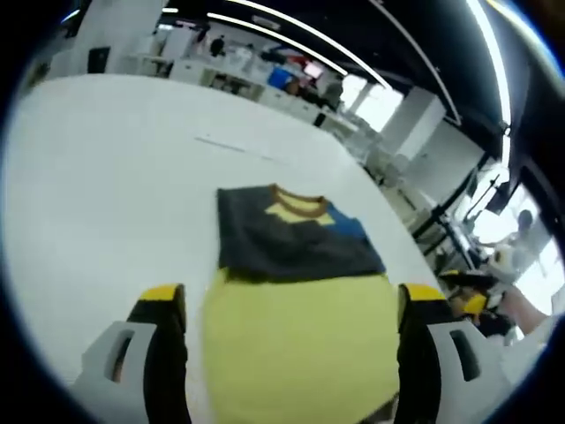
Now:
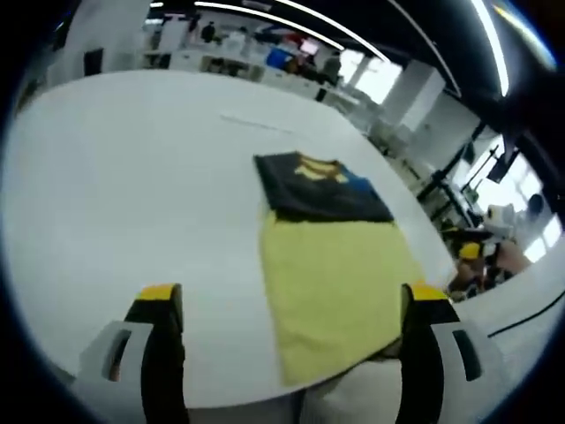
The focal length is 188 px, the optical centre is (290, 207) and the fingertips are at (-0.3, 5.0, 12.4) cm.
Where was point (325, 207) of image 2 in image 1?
[297, 261]
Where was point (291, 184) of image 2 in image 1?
[256, 230]
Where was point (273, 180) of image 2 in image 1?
[231, 225]
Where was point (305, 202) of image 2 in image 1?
[271, 256]
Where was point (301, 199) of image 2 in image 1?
[266, 251]
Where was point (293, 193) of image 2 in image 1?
[256, 244]
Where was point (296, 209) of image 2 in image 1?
[254, 268]
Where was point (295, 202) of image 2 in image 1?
[256, 257]
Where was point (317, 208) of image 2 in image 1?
[286, 264]
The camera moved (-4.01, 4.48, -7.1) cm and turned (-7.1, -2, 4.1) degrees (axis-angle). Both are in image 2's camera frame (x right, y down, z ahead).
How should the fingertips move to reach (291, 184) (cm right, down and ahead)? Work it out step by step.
Same point in image 1: (256, 230)
Lens distortion: small
Corrected for the turn = (256, 230) rotated by (7.1, 2, -4.1) degrees = (264, 209)
Parallax in x = 264 - 291 = -27 px
Pixels from centre = 264 - 290 = -26 px
Depth = (focal length × move right - pixels from centre × move ahead) / parallax = (188 × (-4.01) - (-26) × (-7.1)) / (-27) = (-753.88 - 184.6) / (-27) = -938.48 / (-27) = 34.8 cm
Right of the camera = (x - centre x) × depth / focal length = (291 - 290) × 34.8 / 188 = 0.2 cm
Down from the camera = (y - centre y) × depth / focal length = (184 - 207) × 34.8 / 188 = -4.3 cm
Offset = (right, down, depth) - fingertips = (0.2, -4.3, 34.8) - (-0.3, 5.0, 12.4) = (0.5, -9.3, 22.4) cm
Is that point where the fingertips would close? no
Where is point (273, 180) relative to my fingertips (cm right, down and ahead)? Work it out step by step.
Same point in image 1: (231, 225)
Lens distortion: small
Corrected for the turn = (231, 225) rotated by (7.1, 2, -4.1) degrees = (239, 205)
Parallax in x = 239 - 273 = -34 px
Pixels from centre = 239 - 290 = -51 px
Depth = (focal length × move right - pixels from centre × move ahead) / parallax = (188 × (-4.01) - (-51) × (-7.1)) / (-34) = (-753.88 - 362.1) / (-34) = -1115.98 / (-34) = 32.8 cm
Right of the camera = (x - centre x) × depth / focal length = (273 - 290) × 32.8 / 188 = -3.0 cm
Down from the camera = (y - centre y) × depth / focal length = (180 - 207) × 32.8 / 188 = -4.7 cm
Offset = (right, down, depth) - fingertips = (-3.0, -4.7, 32.8) - (-0.3, 5.0, 12.4) = (-2.7, -9.7, 20.4) cm
Is that point where the fingertips would close? no
